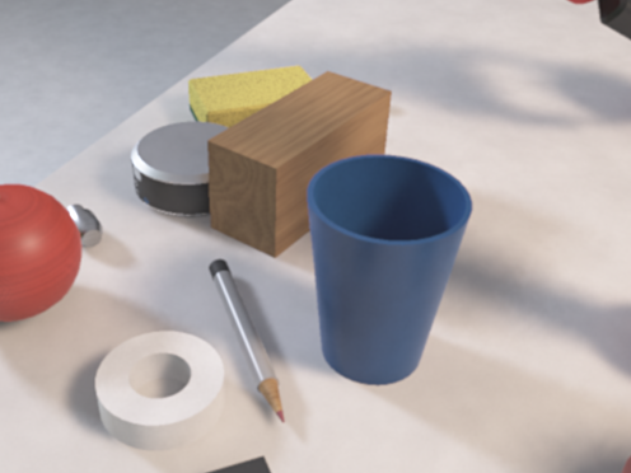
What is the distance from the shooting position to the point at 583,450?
1.298ft

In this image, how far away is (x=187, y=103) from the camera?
0.684 meters

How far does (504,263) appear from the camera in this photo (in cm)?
51.6

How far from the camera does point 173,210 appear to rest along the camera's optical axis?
53.5cm

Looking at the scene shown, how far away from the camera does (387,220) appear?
43.3cm

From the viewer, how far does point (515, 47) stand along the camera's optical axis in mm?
814

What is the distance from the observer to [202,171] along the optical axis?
0.527m

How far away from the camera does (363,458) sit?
38.4cm

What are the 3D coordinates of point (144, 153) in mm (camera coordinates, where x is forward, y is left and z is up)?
(543, 121, 59)

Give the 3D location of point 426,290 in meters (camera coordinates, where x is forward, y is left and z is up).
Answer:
(0.380, -0.054, -0.026)

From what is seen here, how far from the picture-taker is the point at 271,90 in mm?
645
